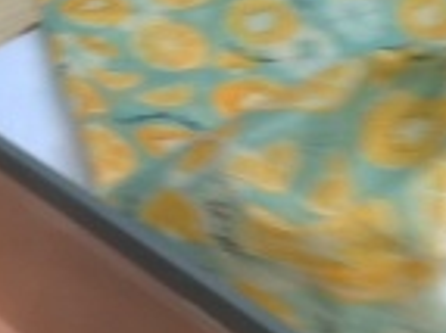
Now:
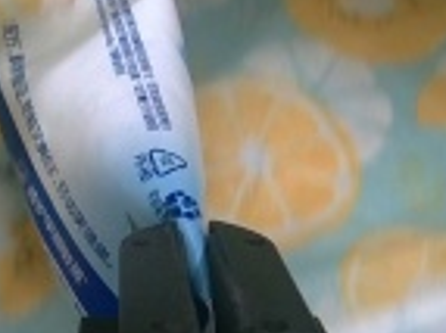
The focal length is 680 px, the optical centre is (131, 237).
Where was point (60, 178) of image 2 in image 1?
out of view
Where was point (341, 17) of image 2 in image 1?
out of view
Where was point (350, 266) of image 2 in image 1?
out of view
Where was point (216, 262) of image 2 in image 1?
on the gripper
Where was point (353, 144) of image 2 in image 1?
out of view
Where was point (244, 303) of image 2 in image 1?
on the gripper
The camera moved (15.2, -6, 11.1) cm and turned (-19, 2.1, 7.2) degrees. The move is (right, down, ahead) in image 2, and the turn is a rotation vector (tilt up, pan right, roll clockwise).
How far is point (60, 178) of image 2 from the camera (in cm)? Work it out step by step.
Same point in image 1: out of view, so can't triangulate
Depth by eye ≈ 11.7 cm
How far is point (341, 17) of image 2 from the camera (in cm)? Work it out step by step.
Same point in image 1: out of view, so can't triangulate
Depth by eye ≈ 19.2 cm
